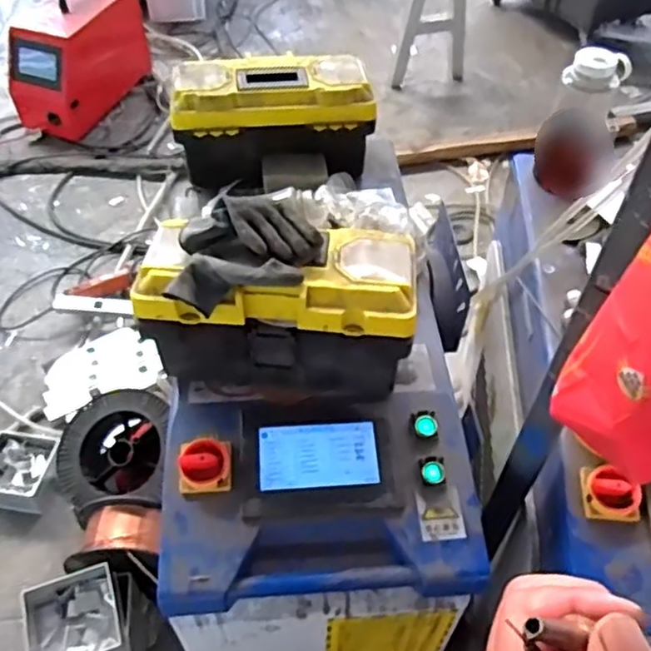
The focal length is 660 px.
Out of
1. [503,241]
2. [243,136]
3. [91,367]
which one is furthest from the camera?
[91,367]

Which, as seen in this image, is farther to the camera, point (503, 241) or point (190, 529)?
point (503, 241)

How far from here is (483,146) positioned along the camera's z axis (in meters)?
2.44

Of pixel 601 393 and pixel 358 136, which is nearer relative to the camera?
pixel 601 393

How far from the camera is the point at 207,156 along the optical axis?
3.821ft

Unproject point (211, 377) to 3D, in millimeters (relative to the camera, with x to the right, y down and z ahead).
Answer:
(-163, 75, 944)

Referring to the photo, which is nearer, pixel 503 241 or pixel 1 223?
pixel 503 241

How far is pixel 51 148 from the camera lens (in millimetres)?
2464

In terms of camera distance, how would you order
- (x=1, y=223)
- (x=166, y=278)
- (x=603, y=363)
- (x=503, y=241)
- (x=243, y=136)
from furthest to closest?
(x=1, y=223), (x=503, y=241), (x=243, y=136), (x=166, y=278), (x=603, y=363)

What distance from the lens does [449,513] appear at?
0.84 metres

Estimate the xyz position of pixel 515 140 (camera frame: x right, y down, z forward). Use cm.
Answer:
(70.0, -68.2, 242.0)

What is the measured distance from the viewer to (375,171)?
4.209ft

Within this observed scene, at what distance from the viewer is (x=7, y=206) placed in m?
2.25

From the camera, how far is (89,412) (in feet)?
4.96

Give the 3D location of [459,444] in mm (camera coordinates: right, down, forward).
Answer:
(183, 161, 893)

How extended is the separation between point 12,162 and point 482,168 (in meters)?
1.72

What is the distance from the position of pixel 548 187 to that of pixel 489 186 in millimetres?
1130

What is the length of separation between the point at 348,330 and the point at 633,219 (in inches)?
13.93

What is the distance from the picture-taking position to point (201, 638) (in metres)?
0.92

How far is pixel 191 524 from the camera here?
826 millimetres

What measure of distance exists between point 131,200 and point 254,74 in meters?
1.24

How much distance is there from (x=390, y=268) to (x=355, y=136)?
1.558 ft

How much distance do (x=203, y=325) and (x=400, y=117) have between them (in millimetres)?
2072
